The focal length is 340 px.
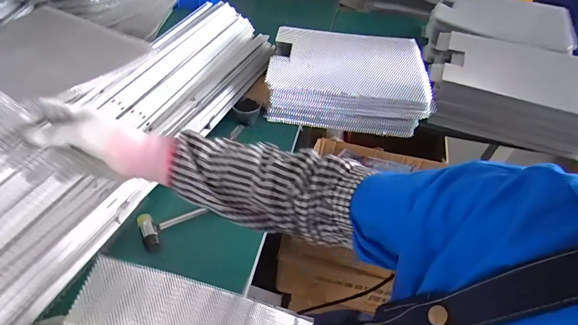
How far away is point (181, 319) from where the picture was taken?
459 millimetres

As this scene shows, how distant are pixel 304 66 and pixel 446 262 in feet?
1.94

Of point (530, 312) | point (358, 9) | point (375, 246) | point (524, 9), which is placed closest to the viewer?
point (530, 312)

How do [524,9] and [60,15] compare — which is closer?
[60,15]

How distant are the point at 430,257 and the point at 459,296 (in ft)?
0.12

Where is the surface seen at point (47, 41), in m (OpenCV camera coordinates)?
(-0.495, -0.246, 0.696)

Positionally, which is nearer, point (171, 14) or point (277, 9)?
point (171, 14)

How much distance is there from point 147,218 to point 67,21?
0.45 m

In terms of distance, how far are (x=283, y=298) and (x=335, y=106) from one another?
598 mm

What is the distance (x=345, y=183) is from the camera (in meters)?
0.38

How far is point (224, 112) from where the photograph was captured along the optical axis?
76.0 cm

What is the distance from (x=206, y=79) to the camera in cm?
75.0

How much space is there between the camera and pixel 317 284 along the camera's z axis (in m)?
0.94

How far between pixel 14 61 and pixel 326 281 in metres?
0.87

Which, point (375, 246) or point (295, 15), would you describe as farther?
point (295, 15)

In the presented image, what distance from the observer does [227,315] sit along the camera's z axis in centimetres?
48.8

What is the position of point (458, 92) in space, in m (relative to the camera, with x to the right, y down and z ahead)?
(0.362, -0.150, 0.726)

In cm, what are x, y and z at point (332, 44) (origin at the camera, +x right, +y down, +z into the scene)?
(10.6, -29.1, 83.9)

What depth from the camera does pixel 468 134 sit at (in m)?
0.78

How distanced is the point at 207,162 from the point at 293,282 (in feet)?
2.17

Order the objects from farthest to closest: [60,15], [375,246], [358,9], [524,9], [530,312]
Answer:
[358,9] > [524,9] > [60,15] > [375,246] > [530,312]

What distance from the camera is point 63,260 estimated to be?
484 millimetres

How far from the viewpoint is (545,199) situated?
21.8 centimetres
